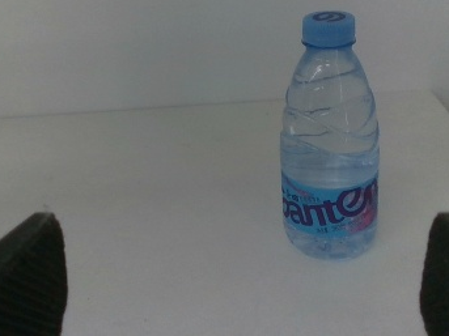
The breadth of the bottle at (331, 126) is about 6 centimetres.
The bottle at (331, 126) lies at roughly 37 centimetres from the camera.
